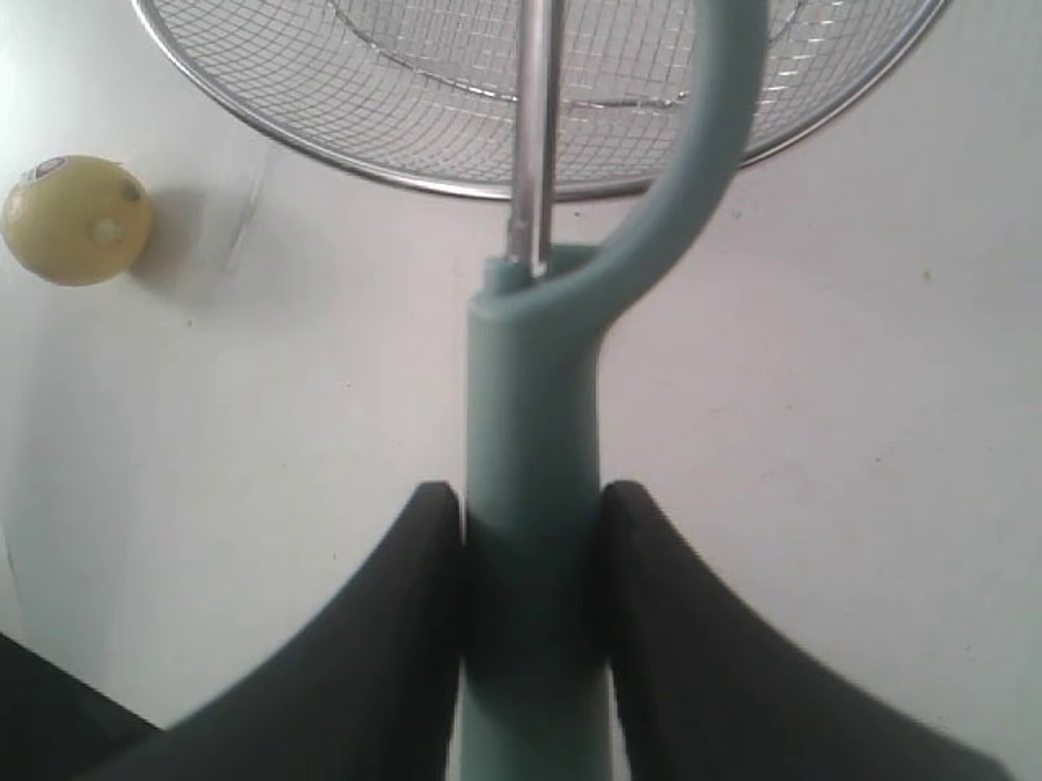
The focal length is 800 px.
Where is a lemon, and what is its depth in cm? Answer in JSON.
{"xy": [77, 212], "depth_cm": 32.8}
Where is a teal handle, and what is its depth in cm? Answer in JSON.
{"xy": [538, 682], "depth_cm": 10.7}
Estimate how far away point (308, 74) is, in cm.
33.3
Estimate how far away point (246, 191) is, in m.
0.357
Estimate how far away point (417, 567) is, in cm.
9.9
